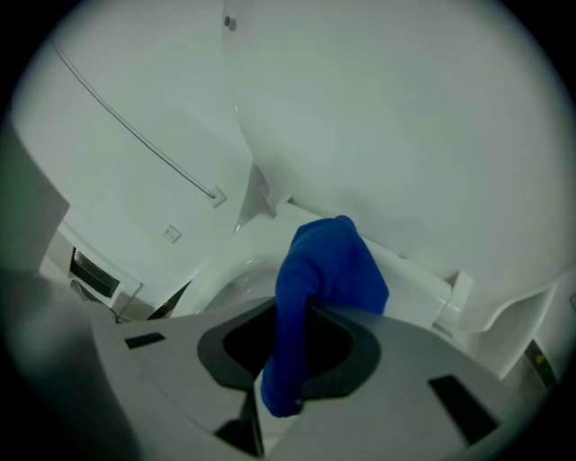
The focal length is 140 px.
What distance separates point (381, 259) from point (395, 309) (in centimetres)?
4.3

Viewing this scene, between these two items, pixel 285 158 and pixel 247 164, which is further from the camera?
pixel 247 164

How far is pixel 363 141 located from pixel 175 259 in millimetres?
1033

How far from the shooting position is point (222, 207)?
69.6 centimetres

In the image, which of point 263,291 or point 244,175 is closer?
point 263,291

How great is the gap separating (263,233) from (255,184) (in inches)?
4.22

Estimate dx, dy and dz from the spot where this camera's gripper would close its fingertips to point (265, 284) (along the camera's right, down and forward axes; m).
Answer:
(-0.049, 0.067, 0.180)

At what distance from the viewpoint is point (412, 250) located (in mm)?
96

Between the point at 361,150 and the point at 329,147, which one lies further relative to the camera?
the point at 329,147

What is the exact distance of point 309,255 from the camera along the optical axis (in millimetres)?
100

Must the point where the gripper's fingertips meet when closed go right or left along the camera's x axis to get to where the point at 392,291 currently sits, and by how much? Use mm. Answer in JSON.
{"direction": "right", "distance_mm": 90}

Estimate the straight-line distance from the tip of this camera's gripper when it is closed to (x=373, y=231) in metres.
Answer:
0.11

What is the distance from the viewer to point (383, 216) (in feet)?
0.35

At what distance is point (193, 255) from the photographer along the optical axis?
74.5 centimetres

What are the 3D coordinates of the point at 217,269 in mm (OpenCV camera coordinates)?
(-132, 69, 221)

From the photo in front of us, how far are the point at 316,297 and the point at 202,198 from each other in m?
0.74

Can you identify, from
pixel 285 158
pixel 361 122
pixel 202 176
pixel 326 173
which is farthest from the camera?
pixel 202 176

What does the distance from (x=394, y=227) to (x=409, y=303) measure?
6.5 cm

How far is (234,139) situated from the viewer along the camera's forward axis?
21.45 inches

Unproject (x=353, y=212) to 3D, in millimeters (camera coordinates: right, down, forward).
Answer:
(67, -20, 137)

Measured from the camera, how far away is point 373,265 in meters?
0.11

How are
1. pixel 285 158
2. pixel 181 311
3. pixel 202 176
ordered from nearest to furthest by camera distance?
pixel 285 158 < pixel 181 311 < pixel 202 176

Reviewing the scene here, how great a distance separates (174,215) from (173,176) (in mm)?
206

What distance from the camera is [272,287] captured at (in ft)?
0.94

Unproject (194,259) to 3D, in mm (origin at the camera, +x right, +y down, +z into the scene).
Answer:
(-625, 186, 761)

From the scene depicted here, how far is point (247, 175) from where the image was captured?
2.178 feet

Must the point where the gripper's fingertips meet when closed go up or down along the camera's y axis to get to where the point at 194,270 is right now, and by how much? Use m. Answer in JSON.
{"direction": "down", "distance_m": 0.218}
